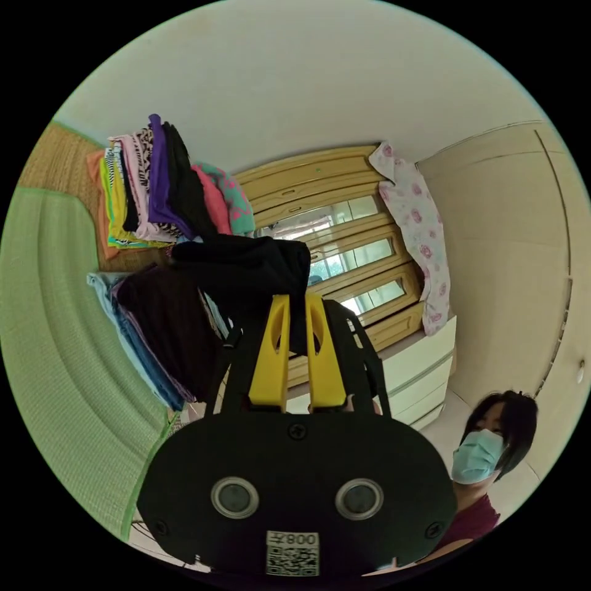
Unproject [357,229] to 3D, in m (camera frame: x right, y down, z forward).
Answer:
(0.663, -0.796, 1.746)

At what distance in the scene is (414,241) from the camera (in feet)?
5.887

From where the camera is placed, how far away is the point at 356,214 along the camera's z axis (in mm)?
1724

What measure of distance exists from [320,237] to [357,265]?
506 millimetres

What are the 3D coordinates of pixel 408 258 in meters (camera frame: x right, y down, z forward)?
(1.380, -0.531, 1.852)

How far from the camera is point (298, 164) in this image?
148.9cm

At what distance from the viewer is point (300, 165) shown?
4.910ft

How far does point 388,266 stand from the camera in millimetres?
1830

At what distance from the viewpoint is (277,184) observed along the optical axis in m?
1.518

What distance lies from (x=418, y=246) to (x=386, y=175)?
0.977m

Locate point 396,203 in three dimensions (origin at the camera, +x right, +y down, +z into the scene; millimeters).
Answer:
(1203, -1193, 1705)

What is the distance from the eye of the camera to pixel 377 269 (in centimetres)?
182.3

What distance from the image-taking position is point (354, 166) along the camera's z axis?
5.129 feet

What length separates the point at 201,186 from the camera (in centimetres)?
53.5

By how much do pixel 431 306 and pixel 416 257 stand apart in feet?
2.241

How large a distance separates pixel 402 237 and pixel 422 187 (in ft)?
3.130

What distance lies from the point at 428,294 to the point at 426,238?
0.737 meters

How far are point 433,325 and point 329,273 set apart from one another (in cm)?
164.4
